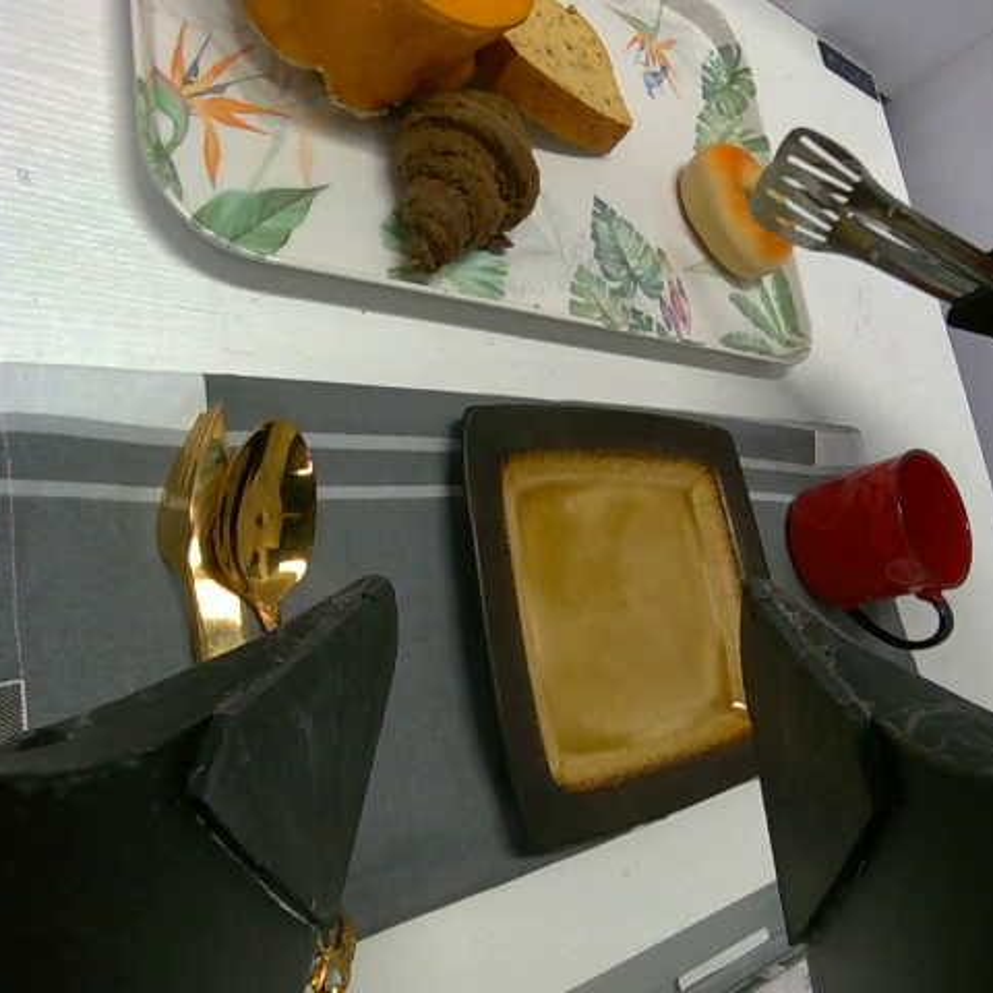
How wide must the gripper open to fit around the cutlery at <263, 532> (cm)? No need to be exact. 3 cm
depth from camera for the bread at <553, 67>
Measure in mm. 434 mm
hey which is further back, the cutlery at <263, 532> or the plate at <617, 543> the plate
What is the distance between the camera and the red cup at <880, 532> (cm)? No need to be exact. 48 cm
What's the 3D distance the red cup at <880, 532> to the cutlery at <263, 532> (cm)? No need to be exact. 35 cm
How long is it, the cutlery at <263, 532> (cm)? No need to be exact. 7 cm
